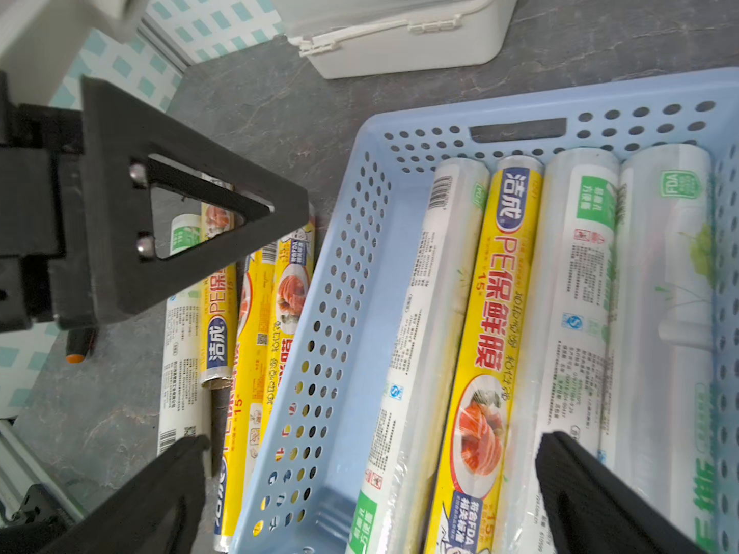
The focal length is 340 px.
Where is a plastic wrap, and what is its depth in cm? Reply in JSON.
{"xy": [384, 547], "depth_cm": 21.7}
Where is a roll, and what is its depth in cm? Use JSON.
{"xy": [475, 431], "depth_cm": 22.5}
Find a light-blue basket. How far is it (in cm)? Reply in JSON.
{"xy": [713, 108], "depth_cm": 20.0}
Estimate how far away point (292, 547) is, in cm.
24.8
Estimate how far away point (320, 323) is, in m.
0.273
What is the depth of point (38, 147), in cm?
9.9
